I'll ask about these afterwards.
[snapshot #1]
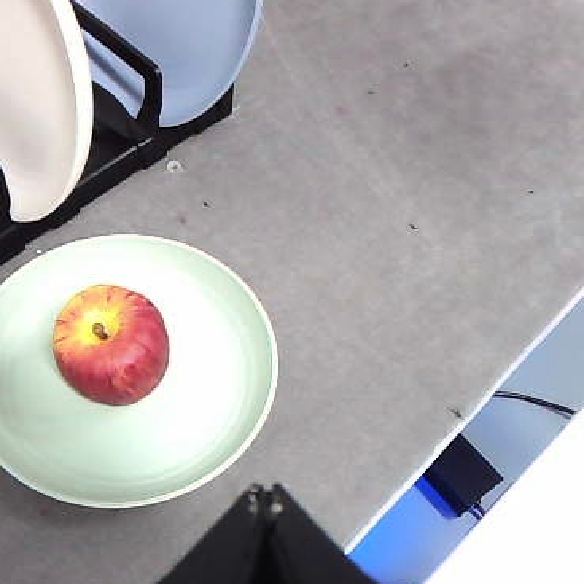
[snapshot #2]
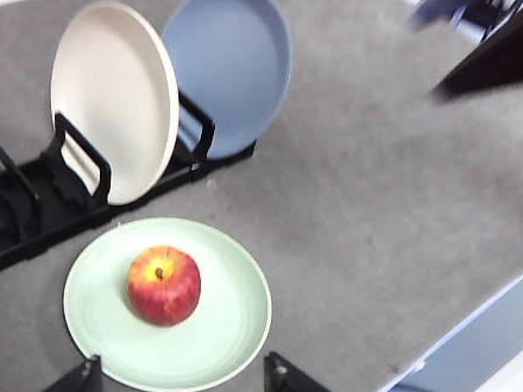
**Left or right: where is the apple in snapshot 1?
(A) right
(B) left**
B

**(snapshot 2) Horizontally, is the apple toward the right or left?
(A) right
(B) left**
B

